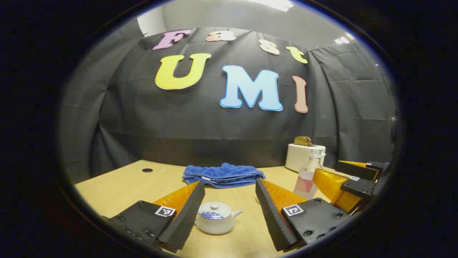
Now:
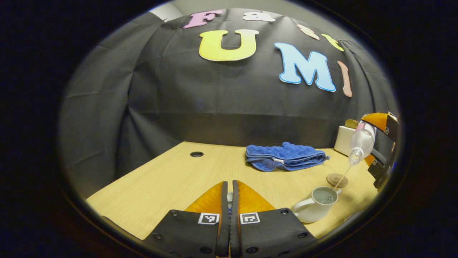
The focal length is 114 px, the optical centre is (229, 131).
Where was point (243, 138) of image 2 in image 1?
[189, 159]
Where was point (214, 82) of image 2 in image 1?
[163, 109]
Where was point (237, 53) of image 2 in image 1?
[184, 81]
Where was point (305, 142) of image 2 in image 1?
[250, 162]
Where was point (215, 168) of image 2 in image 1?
[155, 182]
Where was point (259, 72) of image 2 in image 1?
[204, 98]
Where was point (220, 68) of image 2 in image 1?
[169, 96]
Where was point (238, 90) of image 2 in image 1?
[182, 116]
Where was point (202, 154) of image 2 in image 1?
[152, 170]
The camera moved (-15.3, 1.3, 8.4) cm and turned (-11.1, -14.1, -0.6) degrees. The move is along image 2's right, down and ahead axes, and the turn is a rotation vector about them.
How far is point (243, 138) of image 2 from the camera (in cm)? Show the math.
Match in image 1: (189, 159)
Lens distortion: too large to triangulate
Estimated depth ~ 57.5 cm
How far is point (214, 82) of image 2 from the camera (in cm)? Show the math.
Match in image 1: (163, 109)
Lens distortion: too large to triangulate
Estimated depth ~ 51.4 cm
